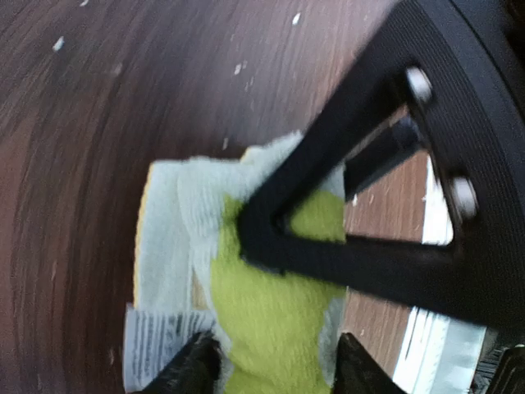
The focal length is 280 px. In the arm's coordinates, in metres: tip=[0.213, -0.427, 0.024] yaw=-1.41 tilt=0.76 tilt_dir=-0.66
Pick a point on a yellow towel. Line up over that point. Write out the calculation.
Yellow towel: at (271, 329)
Going straight down, the gripper lands at: (272, 348)
Offset right in the picture ≈ -0.012 m
Offset up in the picture ≈ 0.016 m
Picture right, in the arm's axes = (cos(yaw), sin(yaw)) = (cos(-1.41), sin(-1.41)) = (0.160, -0.987)
Picture up, in the arm's axes = (-sin(yaw), cos(yaw)) = (0.987, 0.160)
Move = offset right · picture right + offset up · picture up = -0.012 · (0.160, -0.987) + 0.016 · (0.987, 0.160) = (0.014, 0.014) m
New position = tip + move = (0.213, -0.427) + (0.014, 0.014) = (0.227, -0.413) m
Distance to move = √(0.014² + 0.014²) = 0.01980 m
Lined up before moving (within 0.02 m)? 0.01980 < 0.02, so yes
